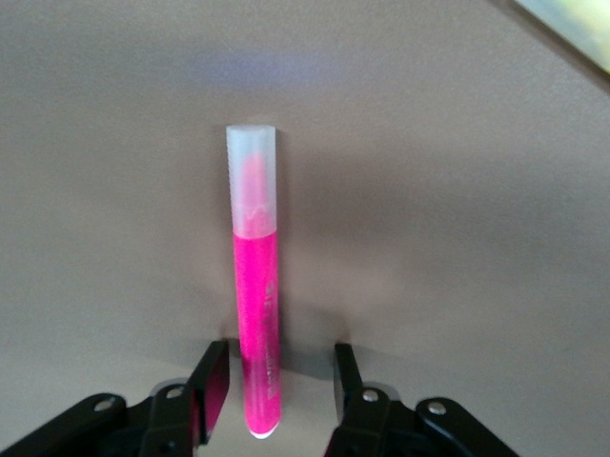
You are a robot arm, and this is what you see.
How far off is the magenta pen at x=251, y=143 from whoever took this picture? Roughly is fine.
Maybe 11 centimeters.
